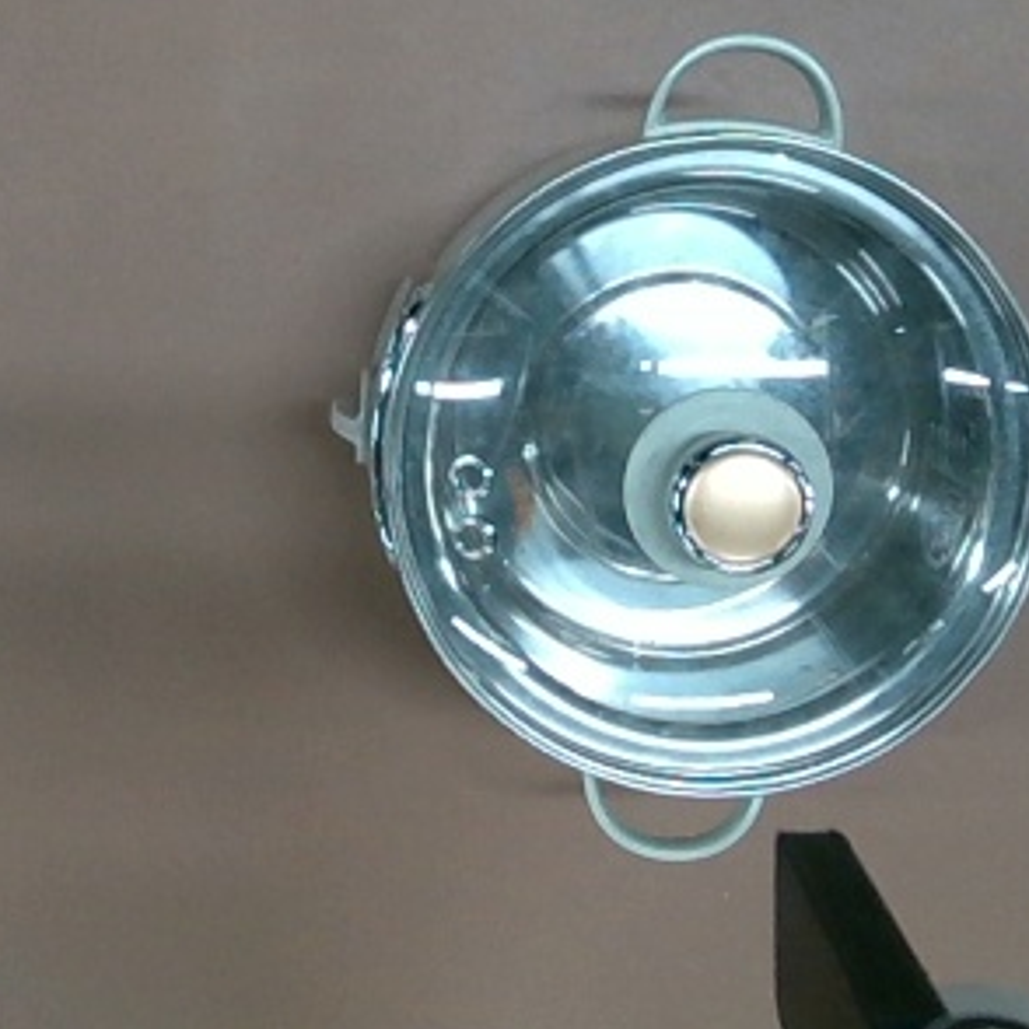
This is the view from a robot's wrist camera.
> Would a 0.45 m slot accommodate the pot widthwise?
Yes.
